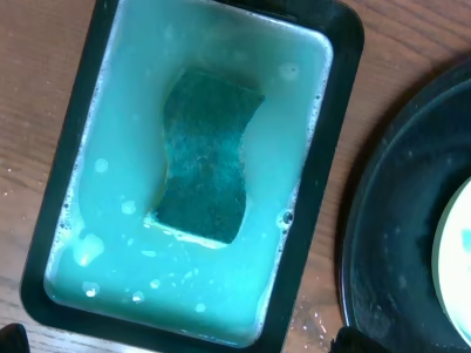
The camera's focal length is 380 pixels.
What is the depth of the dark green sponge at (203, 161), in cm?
29.0
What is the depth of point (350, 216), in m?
0.301
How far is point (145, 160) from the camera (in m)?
0.289
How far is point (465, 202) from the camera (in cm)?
30.8
